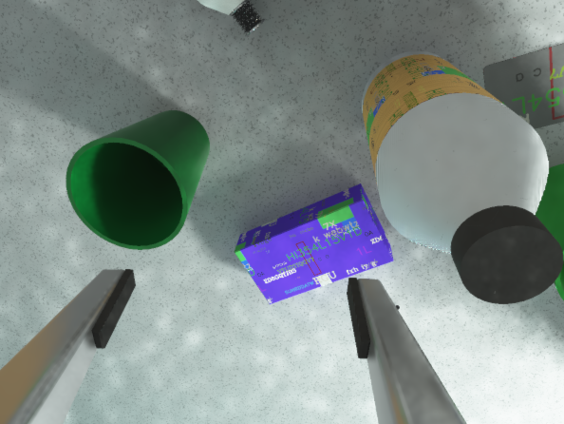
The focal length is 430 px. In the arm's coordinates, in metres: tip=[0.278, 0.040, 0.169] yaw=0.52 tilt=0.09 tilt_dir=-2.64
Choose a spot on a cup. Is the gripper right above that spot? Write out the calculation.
Cup: pixel (139, 182)
Where the gripper would land: (300, 86)
Offset right in the image ≈ -0.118 m
Offset up in the image ≈ -0.069 m
Image right, in the arm's axes = (cos(yaw), sin(yaw)) = (cos(0.52), sin(0.52)) = (0.868, 0.497)
Image up, in the arm's axes = (-sin(yaw), cos(yaw)) = (-0.497, 0.868)
Move = offset right × image right + offset up × image up = -0.118 × (0.868, 0.497) + (-0.069) × (-0.497, 0.868) = (-0.068, -0.119) m
Target = tip + move = (0.278, 0.040) + (-0.068, -0.119) = (0.210, -0.079) m
Length of the move = √((-0.068)² + (-0.119)²) = 0.137 m
Lined up (within 0.02 m)? 0.137 ≥ 0.02, so no
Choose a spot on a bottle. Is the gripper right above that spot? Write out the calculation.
Bottle: pixel (460, 176)
Where the gripper would land: (300, 86)
Offset right in the image ≈ 0.069 m
Offset up in the image ≈ 0.008 m (measured parallel to the ground, though from here the point appears below the landing spot)
Image right, in the arm's axes = (cos(yaw), sin(yaw)) = (cos(0.52), sin(0.52)) = (0.868, 0.497)
Image up, in the arm's axes = (-sin(yaw), cos(yaw)) = (-0.497, 0.868)
Move = offset right × image right + offset up × image up = 0.069 × (0.868, 0.497) + 0.008 × (-0.497, 0.868) = (0.056, 0.041) m
Target = tip + move = (0.278, 0.040) + (0.056, 0.041) = (0.334, 0.081) m
Length of the move = √(0.056² + 0.041²) = 0.069 m
Lined up (within 0.02 m)? 0.069 ≥ 0.02, so no
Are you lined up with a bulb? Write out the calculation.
Bulb: pixel (230, 4)
Where the gripper would land: (300, 86)
Offset right in the image ≈ -0.044 m
Offset up in the image ≈ 0.054 m
Image right, in the arm's axes = (cos(yaw), sin(yaw)) = (cos(0.52), sin(0.52)) = (0.868, 0.497)
Image up, in the arm's axes = (-sin(yaw), cos(yaw)) = (-0.497, 0.868)
Move = offset right × image right + offset up × image up = -0.044 × (0.868, 0.497) + 0.054 × (-0.497, 0.868) = (-0.065, 0.025) m
Target = tip + move = (0.278, 0.040) + (-0.065, 0.025) = (0.213, 0.065) m
Length of the move = √((-0.065)² + 0.025²) = 0.070 m
Lined up (within 0.02 m)? 0.070 ≥ 0.02, so no
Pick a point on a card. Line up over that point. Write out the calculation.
Card: pixel (538, 84)
Where the gripper would land: (300, 86)
Offset right in the image ≈ 0.163 m
Offset up in the image ≈ 0.008 m
Image right, in the arm's axes = (cos(yaw), sin(yaw)) = (cos(0.52), sin(0.52)) = (0.868, 0.497)
Image up, in the arm's axes = (-sin(yaw), cos(yaw)) = (-0.497, 0.868)
Move = offset right × image right + offset up × image up = 0.163 × (0.868, 0.497) + 0.008 × (-0.497, 0.868) = (0.138, 0.088) m
Target = tip + move = (0.278, 0.040) + (0.138, 0.088) = (0.416, 0.128) m
Length of the move = √(0.138² + 0.088²) = 0.164 m
Lined up already (within 0.02 m)? 0.164 ≥ 0.02, so no
